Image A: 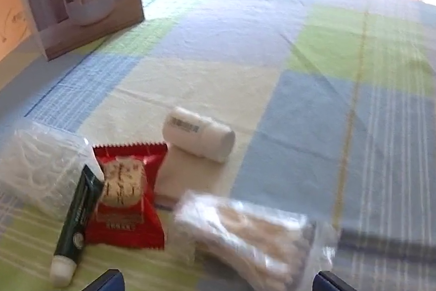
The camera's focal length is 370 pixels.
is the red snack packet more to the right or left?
Left
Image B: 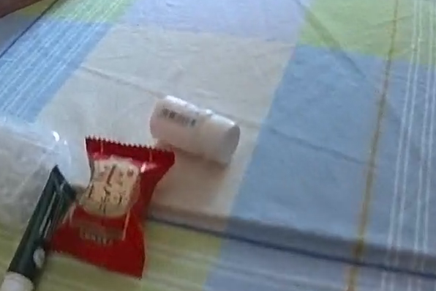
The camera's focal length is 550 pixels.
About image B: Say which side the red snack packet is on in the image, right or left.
Left
